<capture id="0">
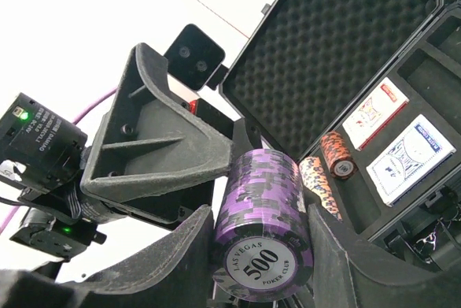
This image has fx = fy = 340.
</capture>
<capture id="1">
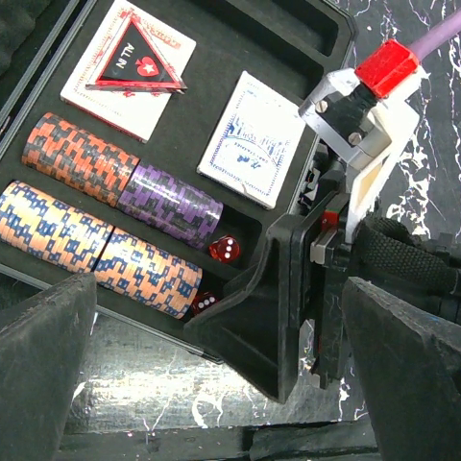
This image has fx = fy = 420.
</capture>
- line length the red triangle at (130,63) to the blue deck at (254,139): 10.6 cm
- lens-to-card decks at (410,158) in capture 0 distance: 37.4 cm
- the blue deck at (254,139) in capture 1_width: 6.6 cm
